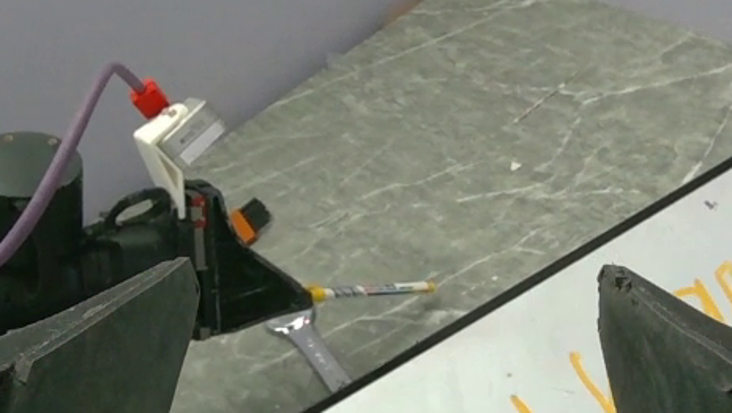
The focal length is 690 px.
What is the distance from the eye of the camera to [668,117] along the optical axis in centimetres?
65.4

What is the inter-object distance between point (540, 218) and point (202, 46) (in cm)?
44.9

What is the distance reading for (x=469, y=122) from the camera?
0.734 metres

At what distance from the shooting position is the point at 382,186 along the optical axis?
70.6cm

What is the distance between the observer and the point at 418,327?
578mm

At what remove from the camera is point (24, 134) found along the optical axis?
15.38 inches

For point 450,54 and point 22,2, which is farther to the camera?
point 450,54

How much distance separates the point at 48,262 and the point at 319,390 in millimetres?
251

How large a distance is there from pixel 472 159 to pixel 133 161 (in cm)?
40.3

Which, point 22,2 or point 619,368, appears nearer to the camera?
point 619,368

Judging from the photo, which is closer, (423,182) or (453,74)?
(423,182)

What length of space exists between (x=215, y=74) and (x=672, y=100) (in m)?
0.525

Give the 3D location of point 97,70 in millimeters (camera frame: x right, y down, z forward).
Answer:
(-288, -147, 755)

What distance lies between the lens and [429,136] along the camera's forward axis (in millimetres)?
736

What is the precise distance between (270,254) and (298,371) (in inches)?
5.59

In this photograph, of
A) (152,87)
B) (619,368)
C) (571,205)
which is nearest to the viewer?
(619,368)

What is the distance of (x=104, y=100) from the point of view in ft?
2.536

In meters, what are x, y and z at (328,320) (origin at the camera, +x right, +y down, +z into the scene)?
(-0.032, 0.100, 0.609)

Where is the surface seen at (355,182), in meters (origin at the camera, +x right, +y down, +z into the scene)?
(-0.010, -0.026, 0.722)

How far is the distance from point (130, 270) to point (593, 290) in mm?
277

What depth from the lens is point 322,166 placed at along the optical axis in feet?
2.473

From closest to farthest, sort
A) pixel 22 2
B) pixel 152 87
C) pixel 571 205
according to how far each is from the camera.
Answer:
1. pixel 152 87
2. pixel 571 205
3. pixel 22 2

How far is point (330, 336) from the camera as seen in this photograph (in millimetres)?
598
